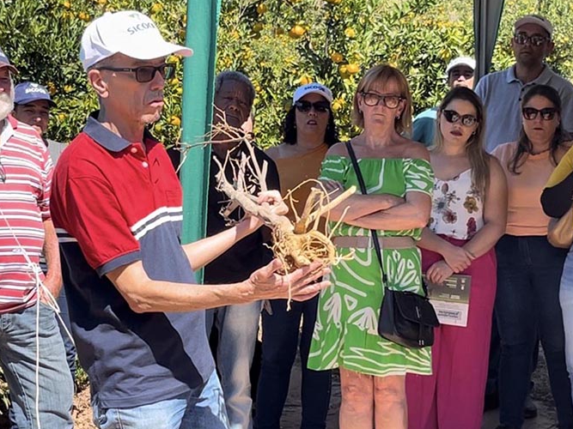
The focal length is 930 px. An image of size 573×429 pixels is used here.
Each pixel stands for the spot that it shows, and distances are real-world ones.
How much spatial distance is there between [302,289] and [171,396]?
1.57 ft

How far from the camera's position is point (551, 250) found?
458cm

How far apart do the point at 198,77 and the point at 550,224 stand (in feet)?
6.08

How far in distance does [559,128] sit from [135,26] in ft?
9.30

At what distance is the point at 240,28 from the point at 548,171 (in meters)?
2.91

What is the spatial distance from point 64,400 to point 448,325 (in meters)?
1.79

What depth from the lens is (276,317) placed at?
4514 millimetres

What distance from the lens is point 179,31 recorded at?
6.50 m

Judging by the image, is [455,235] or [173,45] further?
[455,235]

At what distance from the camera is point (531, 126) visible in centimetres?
462

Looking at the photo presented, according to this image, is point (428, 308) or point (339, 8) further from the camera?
point (339, 8)

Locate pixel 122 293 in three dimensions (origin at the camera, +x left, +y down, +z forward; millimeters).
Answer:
(414, 201, 2330)

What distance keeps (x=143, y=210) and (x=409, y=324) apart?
5.70ft

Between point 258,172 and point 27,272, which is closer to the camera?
point 258,172

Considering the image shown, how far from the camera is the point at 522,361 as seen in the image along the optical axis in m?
4.70

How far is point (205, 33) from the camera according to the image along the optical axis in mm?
3091

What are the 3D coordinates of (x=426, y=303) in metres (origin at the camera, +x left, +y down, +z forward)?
(-0.60, 0.38, 3.96)

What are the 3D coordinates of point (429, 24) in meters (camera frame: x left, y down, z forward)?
(-1.10, -1.46, 7.14)

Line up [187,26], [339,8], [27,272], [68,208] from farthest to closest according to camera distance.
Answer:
[339,8]
[27,272]
[187,26]
[68,208]

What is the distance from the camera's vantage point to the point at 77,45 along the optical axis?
240 inches

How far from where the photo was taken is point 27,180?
3.85m

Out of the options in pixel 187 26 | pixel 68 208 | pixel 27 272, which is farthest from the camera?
pixel 27 272

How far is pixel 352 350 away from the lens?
3962 millimetres
